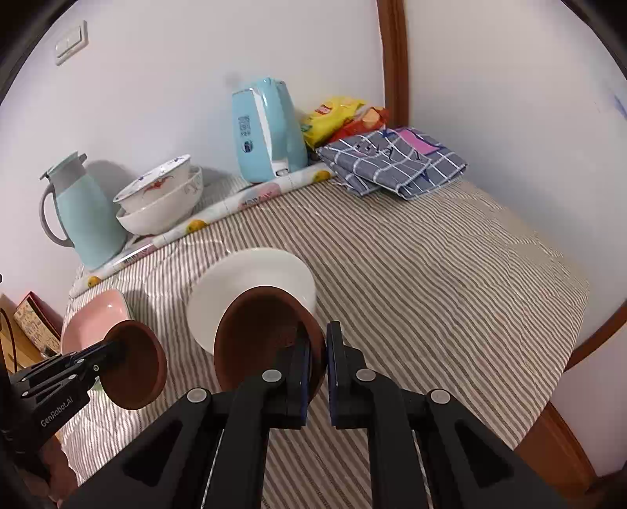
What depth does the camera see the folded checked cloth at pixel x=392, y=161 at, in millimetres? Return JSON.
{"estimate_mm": 411}
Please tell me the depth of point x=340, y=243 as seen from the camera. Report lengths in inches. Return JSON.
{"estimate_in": 12.9}
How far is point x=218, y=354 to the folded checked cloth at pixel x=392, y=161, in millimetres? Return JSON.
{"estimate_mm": 431}
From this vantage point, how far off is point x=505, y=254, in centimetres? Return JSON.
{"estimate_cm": 28.5}
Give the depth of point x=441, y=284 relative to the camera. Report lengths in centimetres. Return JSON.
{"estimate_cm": 26.4}
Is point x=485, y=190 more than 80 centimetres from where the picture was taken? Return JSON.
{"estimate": false}
